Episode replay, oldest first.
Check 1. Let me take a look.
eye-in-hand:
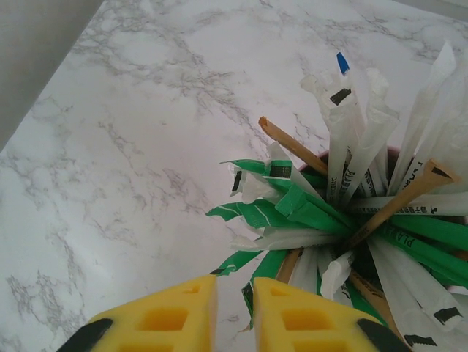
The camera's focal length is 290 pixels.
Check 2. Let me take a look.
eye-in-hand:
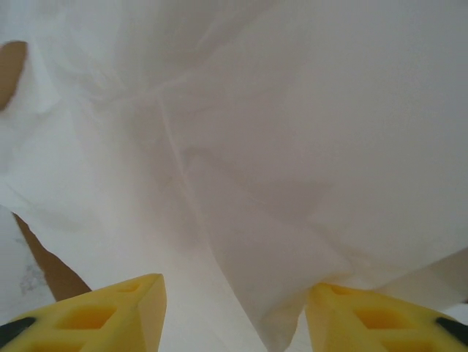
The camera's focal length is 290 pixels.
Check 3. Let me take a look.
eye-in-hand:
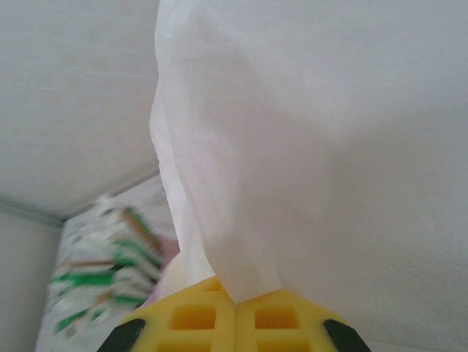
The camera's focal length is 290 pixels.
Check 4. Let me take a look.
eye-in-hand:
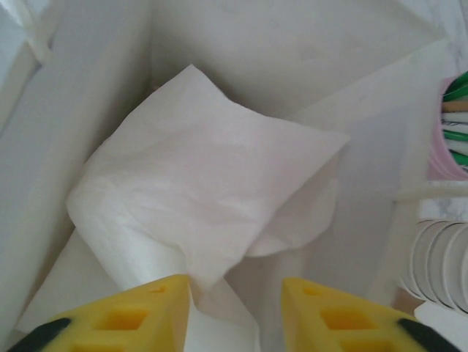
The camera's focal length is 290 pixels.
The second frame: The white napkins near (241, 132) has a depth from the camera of 10.2 centimeters.
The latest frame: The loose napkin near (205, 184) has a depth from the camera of 12.6 centimeters.
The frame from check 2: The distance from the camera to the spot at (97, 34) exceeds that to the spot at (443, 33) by 5.6 centimeters.
